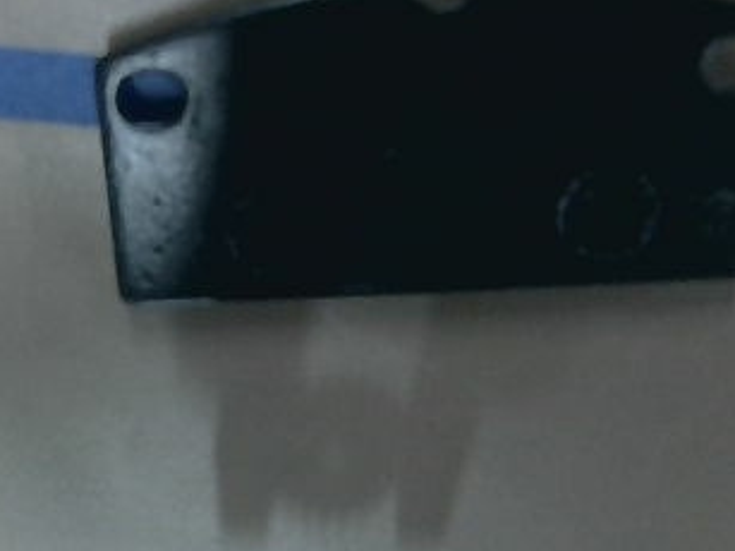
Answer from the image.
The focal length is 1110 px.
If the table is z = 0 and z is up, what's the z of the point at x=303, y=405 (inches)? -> 0.0
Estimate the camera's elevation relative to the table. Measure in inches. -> 6.2
